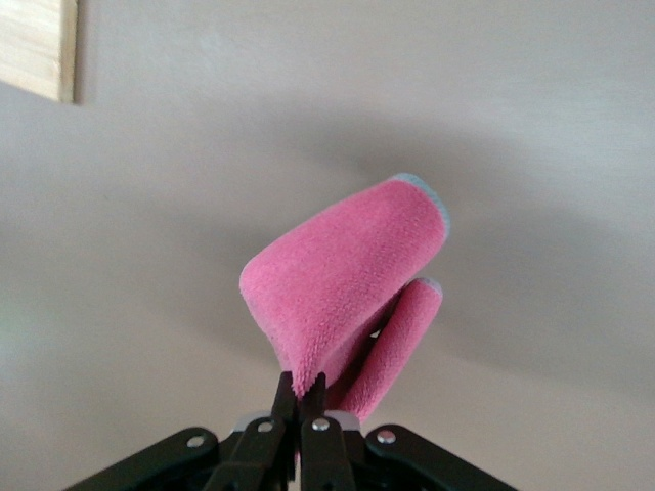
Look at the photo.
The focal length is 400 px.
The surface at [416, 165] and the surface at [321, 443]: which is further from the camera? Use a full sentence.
Between the surface at [416, 165] and the surface at [321, 443], the object deeper in the scene is the surface at [416, 165].
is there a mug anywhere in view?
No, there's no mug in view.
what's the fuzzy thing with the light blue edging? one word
Cloth
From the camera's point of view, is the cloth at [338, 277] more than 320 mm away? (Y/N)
N.
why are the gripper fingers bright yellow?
They aren't yellow, the gripper fingers are black.
